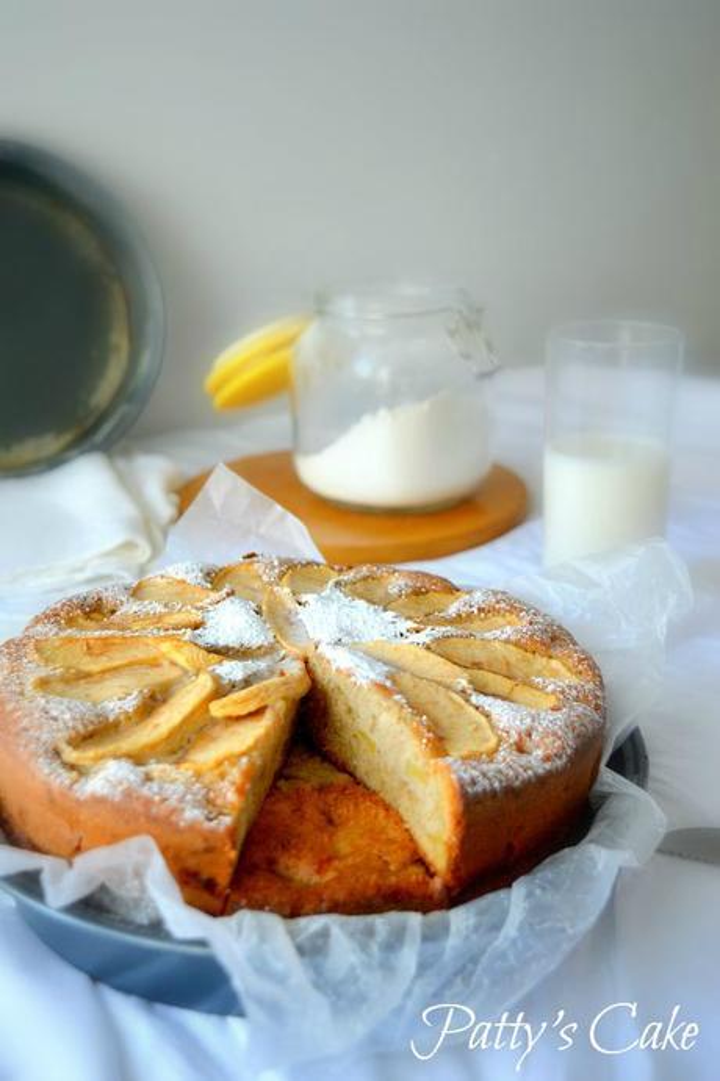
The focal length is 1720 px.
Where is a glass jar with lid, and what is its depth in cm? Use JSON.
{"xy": [393, 398], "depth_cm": 100.8}
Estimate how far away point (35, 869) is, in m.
0.67
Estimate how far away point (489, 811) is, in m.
0.68
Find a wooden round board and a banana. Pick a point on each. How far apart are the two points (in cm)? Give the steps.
Wooden round board: pixel (384, 526), depth ≈ 99.8 cm
Banana: pixel (255, 365), depth ≈ 104.2 cm
Gap in the image plane ≈ 12.5 cm
Depth gap = 104.2 - 99.8 = 4.4 cm
Total distance = √(gap in the image plane² + depth gap²) = √(12.5² + 4.4²) = 13.3 cm
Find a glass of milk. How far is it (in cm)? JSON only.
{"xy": [606, 434], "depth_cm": 97.7}
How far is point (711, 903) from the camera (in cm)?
70.8
